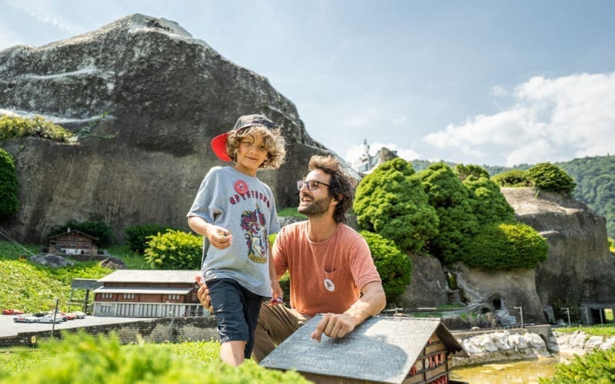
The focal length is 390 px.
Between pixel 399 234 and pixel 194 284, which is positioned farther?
pixel 399 234

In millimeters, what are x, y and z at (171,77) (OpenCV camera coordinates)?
(-9359, -7866, 27766)

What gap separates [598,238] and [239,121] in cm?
2978

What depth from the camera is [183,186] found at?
2563 centimetres

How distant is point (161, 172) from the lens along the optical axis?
2549 centimetres

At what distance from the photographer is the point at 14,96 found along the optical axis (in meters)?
27.5

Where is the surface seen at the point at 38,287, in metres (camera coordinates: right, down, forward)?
(-10.03, 3.60, 14.93)

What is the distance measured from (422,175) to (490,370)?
44.7ft

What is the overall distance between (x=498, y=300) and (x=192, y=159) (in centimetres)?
2054

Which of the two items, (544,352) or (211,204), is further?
(544,352)

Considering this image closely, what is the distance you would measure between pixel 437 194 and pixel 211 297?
22139 millimetres

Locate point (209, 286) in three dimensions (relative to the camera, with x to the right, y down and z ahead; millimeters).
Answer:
(-739, 719, 2996)

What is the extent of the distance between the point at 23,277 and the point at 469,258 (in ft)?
69.6

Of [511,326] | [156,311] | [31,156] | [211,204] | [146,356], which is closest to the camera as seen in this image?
[146,356]

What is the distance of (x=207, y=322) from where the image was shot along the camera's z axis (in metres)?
11.6

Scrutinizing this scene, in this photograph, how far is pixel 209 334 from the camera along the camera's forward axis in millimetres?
11252

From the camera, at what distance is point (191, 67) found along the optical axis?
92.8 feet

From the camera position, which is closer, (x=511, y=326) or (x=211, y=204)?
(x=211, y=204)

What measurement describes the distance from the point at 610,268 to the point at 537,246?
30.1 feet

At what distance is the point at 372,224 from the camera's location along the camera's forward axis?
863 inches

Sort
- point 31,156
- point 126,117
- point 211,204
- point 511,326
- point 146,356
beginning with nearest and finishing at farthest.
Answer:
point 146,356 < point 211,204 < point 511,326 < point 31,156 < point 126,117

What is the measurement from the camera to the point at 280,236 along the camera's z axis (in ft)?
13.1

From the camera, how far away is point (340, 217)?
3803mm
